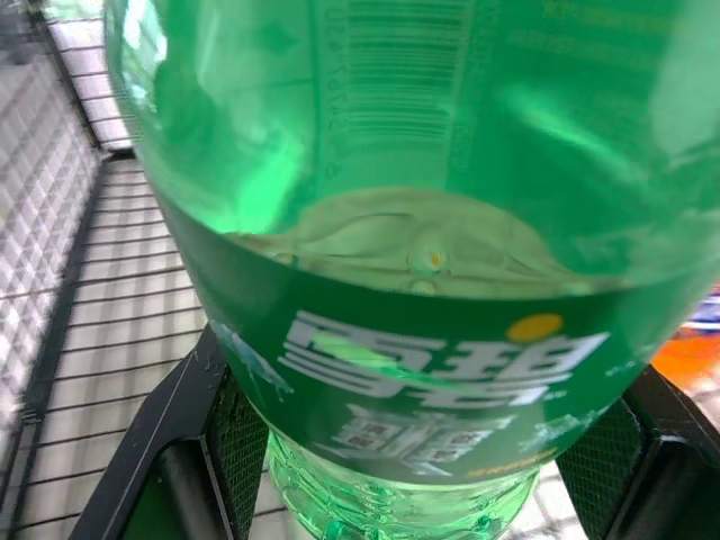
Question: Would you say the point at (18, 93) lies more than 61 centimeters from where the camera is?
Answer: No

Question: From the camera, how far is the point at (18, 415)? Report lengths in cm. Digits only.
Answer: 18.2

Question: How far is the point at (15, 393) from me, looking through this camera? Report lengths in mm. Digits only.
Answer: 189

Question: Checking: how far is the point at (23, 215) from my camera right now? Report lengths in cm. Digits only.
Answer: 26.6

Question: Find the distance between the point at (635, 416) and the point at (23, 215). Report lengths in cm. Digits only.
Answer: 32.3

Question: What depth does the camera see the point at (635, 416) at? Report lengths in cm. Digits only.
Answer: 6.1

